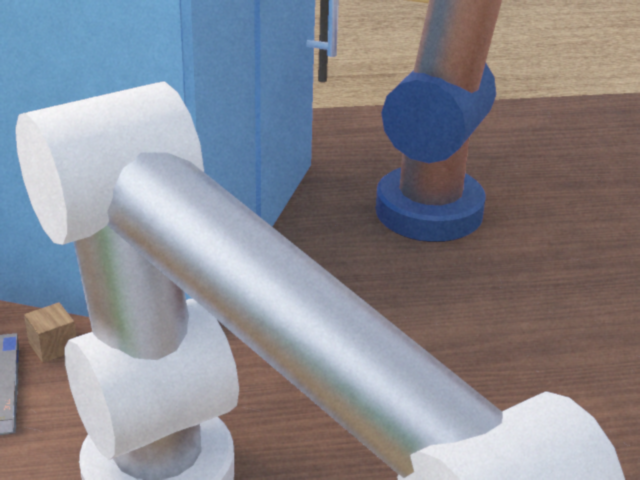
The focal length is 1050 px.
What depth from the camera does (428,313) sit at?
3.518ft

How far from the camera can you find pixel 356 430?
65.8cm

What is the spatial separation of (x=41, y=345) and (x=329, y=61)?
2.41 metres

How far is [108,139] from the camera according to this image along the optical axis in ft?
2.31

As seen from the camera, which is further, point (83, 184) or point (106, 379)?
point (106, 379)

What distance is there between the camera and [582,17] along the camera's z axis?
3.66 metres

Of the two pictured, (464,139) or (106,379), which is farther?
(464,139)

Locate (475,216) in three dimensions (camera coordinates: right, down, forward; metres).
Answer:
(0.176, -0.027, 1.185)

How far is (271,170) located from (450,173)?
19.9cm

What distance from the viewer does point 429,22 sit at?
3.548 feet

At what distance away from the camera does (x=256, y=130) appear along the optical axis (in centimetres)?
108.8

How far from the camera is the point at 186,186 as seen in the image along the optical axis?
703 millimetres

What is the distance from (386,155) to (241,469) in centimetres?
57.7

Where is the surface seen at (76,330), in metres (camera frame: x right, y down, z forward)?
(-0.240, 0.089, 1.033)

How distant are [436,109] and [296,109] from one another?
0.18 meters

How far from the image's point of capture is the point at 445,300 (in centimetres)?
109.2

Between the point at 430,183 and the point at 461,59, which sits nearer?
the point at 461,59
